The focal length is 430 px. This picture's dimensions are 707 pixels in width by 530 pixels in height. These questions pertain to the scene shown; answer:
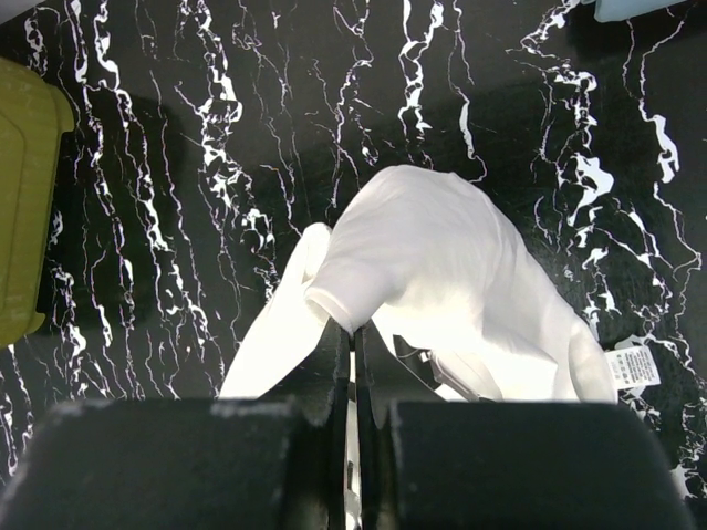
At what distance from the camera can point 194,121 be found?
468 mm

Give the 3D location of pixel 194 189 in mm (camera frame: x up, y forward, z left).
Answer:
(82, 475, 174)

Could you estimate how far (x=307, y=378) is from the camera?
9.1 cm

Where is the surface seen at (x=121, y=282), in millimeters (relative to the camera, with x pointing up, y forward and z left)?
(-21, 519, 279)

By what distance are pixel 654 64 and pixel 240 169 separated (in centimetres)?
37.5

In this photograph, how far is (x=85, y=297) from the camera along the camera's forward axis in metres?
0.540

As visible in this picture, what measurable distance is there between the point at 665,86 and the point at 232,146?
1.269 ft

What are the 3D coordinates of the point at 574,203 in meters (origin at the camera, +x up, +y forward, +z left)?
(0.051, 0.353, -0.182)

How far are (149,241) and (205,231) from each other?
0.079 meters

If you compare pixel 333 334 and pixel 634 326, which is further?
pixel 634 326

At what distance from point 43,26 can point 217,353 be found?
0.452 metres

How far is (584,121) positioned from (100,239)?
0.533 m

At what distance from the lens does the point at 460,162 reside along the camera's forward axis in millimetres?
381

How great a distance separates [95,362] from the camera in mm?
544

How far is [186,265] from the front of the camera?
0.486 m

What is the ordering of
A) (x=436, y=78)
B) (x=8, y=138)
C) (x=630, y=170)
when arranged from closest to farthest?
(x=630, y=170), (x=436, y=78), (x=8, y=138)

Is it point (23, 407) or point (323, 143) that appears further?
point (23, 407)

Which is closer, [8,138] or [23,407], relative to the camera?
[8,138]

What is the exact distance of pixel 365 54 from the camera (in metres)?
0.401

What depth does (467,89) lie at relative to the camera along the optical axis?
1.228ft

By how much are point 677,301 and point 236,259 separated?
403 millimetres

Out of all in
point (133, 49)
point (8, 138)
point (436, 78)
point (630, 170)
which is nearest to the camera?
point (630, 170)

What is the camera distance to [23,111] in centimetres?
46.1
